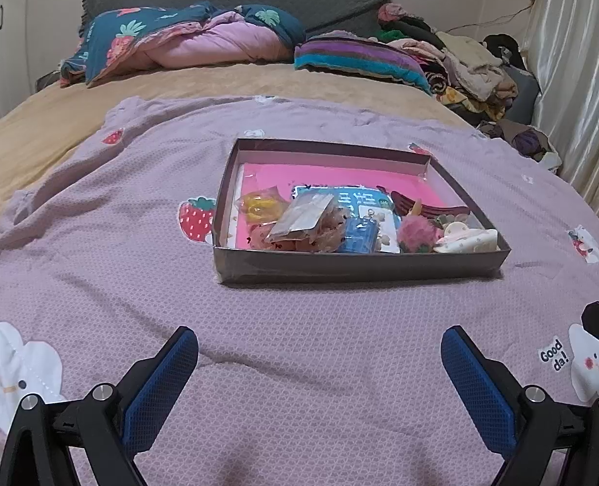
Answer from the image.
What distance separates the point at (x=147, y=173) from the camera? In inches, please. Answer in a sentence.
The camera is separated from the point at (x=147, y=173) by 13.7 in.
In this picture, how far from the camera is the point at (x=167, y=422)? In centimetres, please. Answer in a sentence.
The z-distance from the camera to the point at (x=167, y=422) is 15.7 cm.
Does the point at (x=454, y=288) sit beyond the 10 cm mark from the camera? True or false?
true
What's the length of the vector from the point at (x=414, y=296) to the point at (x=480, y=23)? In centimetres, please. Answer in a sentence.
Measured point to point, the point at (x=414, y=296) and the point at (x=480, y=23) are 262.2 cm apart.
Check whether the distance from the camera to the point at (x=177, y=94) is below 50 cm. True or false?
false
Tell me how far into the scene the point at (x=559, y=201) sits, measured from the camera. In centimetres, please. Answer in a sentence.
The distance from the camera to the point at (x=559, y=201) is 46.0 cm.
